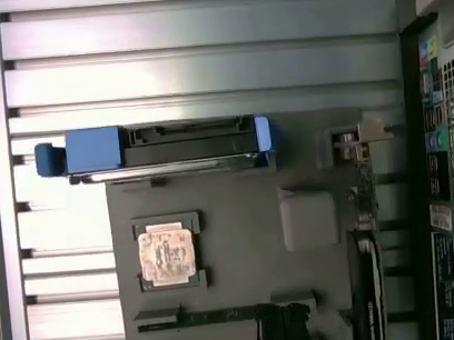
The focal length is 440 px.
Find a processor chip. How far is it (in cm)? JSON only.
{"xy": [166, 248], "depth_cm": 34.8}
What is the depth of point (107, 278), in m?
0.369
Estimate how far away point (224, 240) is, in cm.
36.1
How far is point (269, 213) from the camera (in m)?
0.361
